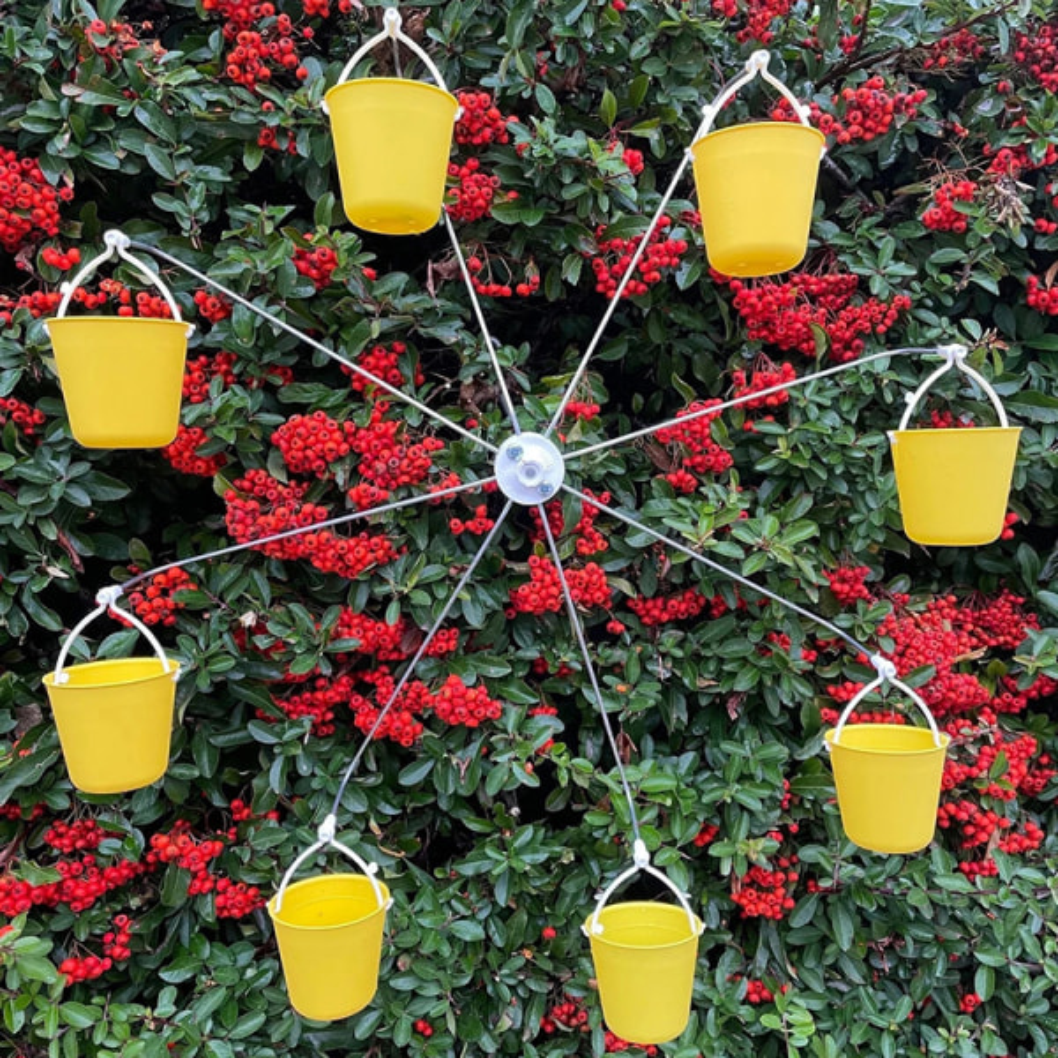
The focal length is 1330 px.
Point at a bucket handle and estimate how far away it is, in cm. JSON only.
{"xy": [138, 267], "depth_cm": 71.2}
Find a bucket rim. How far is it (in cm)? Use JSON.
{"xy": [113, 320], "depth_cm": 65.8}
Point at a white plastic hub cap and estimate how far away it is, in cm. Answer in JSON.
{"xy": [529, 468], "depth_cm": 70.1}
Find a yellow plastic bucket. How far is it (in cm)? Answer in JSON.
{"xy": [392, 152], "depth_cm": 66.3}
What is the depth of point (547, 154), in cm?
85.8
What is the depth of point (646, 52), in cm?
89.1
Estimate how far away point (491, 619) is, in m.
0.893
